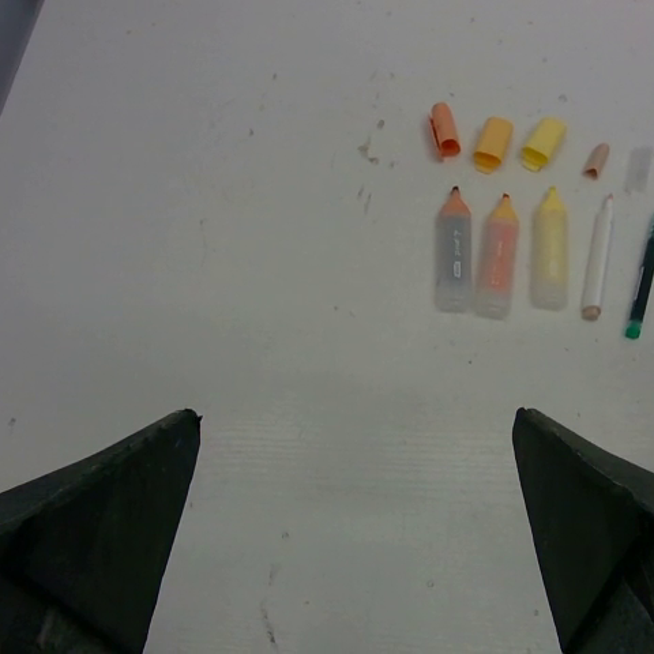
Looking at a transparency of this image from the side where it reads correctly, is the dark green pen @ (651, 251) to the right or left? Right
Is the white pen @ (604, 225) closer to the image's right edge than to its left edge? Yes
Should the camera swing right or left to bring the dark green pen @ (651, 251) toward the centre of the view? Right
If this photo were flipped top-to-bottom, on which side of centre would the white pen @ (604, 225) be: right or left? Right
